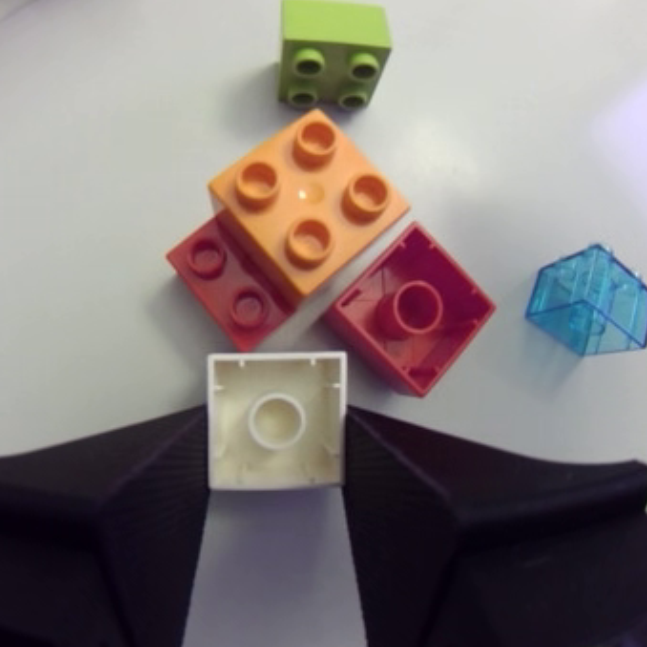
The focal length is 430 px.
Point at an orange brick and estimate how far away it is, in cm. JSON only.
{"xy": [312, 195], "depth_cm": 8.7}
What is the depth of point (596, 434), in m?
0.119
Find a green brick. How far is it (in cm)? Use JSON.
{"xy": [333, 52], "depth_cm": 10.8}
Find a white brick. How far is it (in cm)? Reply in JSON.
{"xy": [277, 422], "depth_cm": 9.6}
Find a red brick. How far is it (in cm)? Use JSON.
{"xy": [222, 283], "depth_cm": 10.3}
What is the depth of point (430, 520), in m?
0.046
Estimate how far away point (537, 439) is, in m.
0.119
